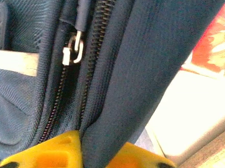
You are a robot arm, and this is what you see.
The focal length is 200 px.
Input: lateral/vertical alignment correction for the red packet seen at [224, 32]
Roughly is fine.
Output: Right: 109 millimetres, up: 27 millimetres
Input: Please report the distance between the lens and the red packet seen at [224, 32]. Roughly is fine.
Output: 158 millimetres
